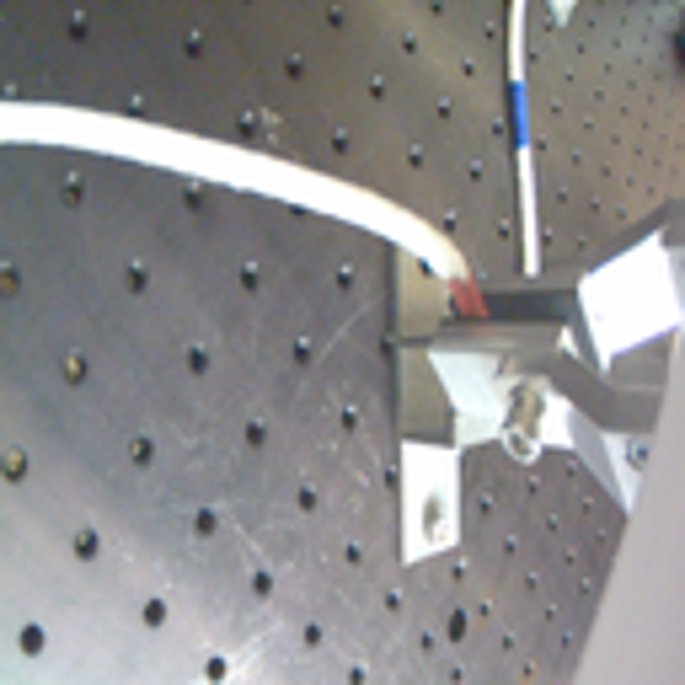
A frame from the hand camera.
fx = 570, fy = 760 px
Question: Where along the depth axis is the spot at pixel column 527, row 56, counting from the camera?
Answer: 27.2 centimeters

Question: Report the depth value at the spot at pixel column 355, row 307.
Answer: 20.1 centimeters

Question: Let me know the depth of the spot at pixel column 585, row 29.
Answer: 31.4 centimeters

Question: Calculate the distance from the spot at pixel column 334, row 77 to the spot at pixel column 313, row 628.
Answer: 14.8 centimeters

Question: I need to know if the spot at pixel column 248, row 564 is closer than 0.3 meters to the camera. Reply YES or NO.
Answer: YES

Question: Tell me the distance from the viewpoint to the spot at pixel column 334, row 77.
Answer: 19.7 centimeters

